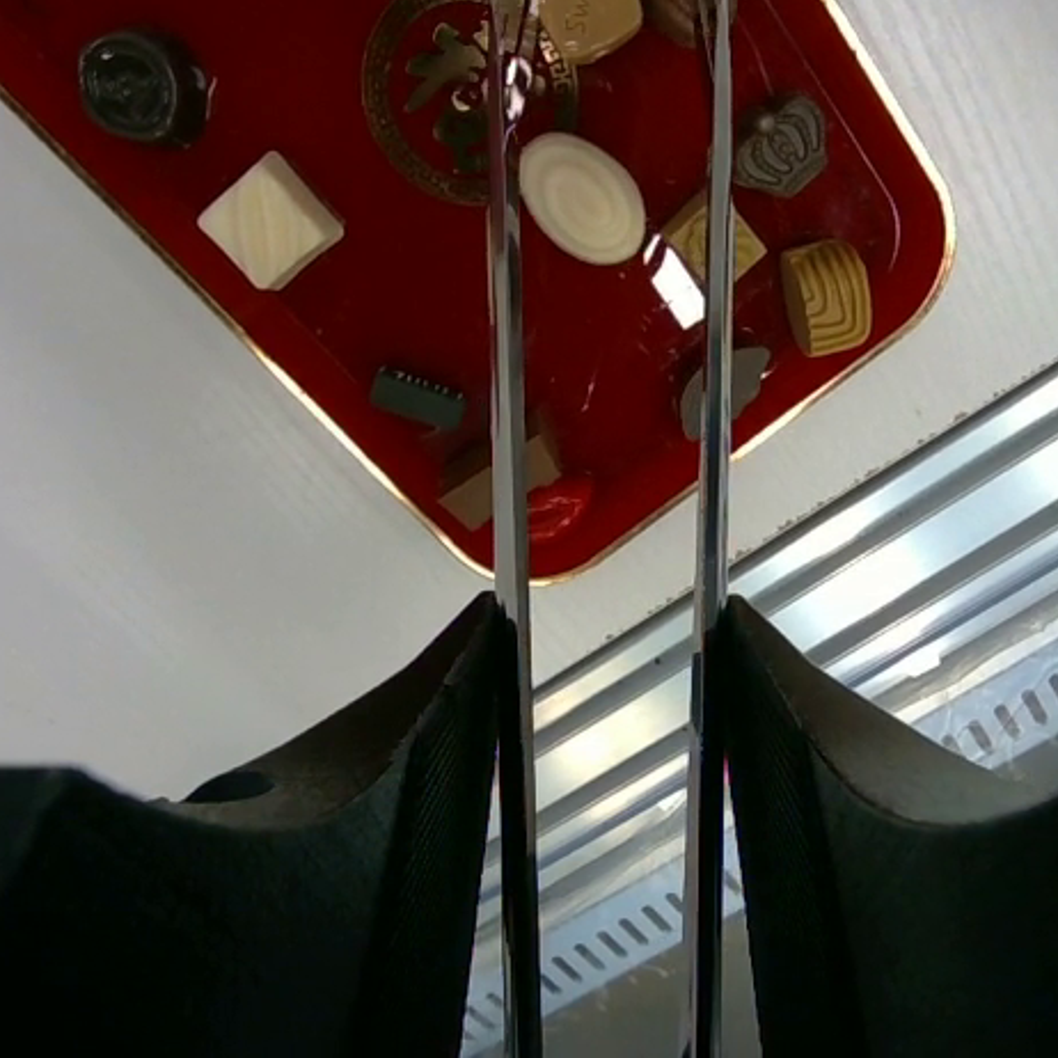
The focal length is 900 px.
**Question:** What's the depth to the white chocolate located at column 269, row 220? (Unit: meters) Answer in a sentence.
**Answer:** The depth of the white chocolate located at column 269, row 220 is 0.22 m.

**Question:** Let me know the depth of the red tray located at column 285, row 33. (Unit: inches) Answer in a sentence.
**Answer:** The red tray located at column 285, row 33 appears at a camera distance of 9 in.

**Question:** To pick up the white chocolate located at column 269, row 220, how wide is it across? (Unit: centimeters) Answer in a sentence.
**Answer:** From the image, the width of the white chocolate located at column 269, row 220 is estimated at 3 cm.

